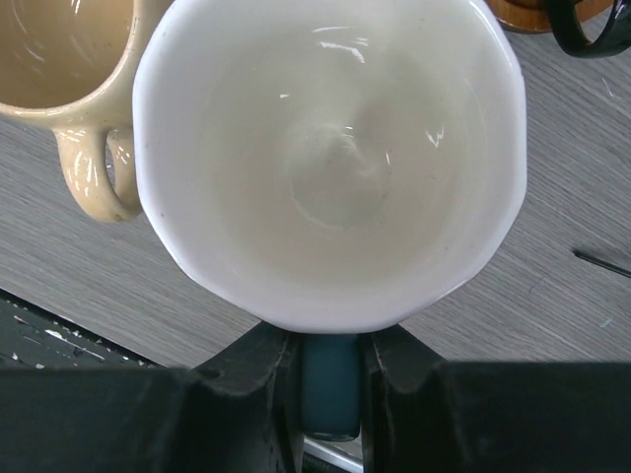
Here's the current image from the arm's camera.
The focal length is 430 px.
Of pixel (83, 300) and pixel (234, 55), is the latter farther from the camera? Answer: Nope.
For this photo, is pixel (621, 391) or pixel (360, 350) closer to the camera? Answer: Pixel (621, 391).
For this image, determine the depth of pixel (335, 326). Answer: 3.7 inches.
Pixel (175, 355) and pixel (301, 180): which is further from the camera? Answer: Pixel (175, 355).
